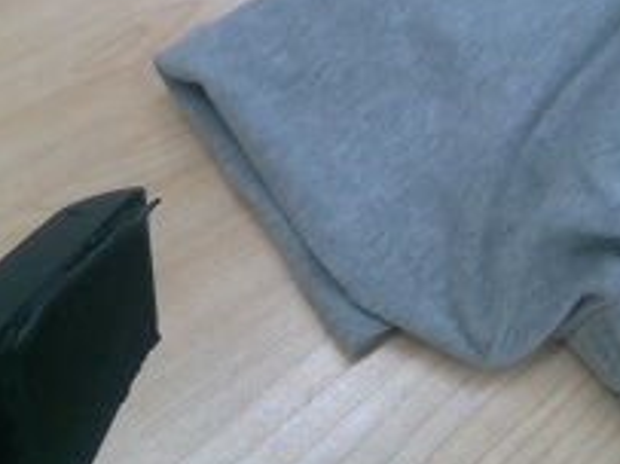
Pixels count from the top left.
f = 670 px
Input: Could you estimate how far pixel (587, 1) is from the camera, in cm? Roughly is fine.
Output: Somewhere near 22 centimetres.
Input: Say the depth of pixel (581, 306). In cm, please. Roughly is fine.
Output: 18 centimetres.
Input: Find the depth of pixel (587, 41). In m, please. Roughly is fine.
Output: Approximately 0.21 metres.
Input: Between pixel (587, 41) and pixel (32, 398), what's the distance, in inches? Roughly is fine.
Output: It comes to 8 inches.
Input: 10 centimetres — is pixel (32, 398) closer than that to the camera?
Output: yes
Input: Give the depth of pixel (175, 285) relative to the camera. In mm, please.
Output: 220 millimetres.
